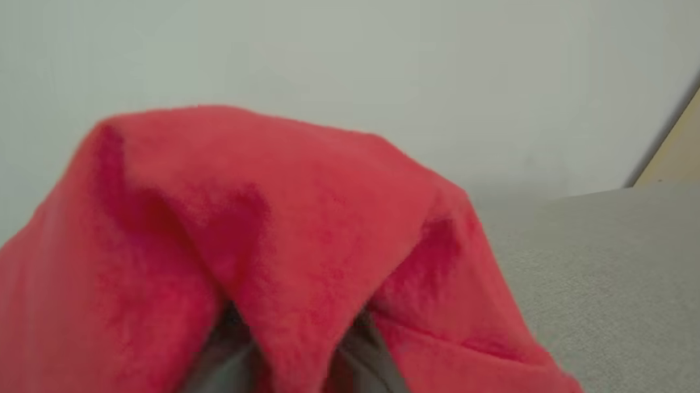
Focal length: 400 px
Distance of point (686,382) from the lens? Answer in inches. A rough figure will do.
9 inches.
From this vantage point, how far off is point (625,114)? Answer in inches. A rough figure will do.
36 inches.
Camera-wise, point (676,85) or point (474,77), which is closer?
Point (474,77).
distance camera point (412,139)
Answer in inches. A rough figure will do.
24 inches.
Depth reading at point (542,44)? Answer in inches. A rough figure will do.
26 inches.
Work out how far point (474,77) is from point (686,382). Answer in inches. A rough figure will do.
19 inches.
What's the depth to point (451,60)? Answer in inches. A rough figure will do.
23 inches.
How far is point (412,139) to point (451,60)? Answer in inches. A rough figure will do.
4 inches.
